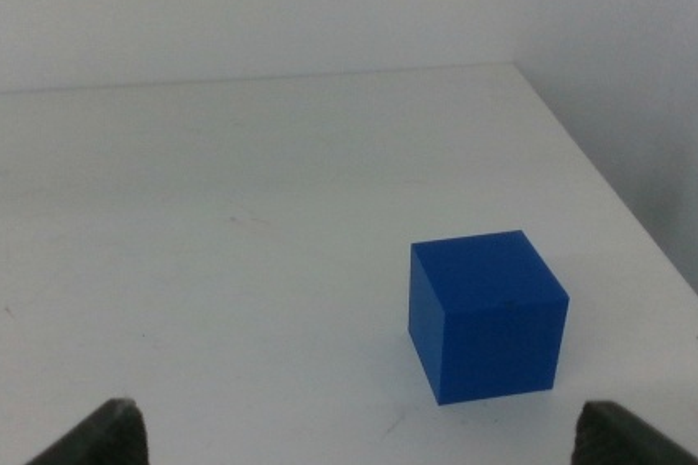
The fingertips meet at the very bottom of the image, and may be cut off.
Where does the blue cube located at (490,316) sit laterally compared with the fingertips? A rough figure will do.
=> 6 cm right.
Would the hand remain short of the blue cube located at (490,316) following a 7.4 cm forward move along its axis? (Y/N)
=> Y.
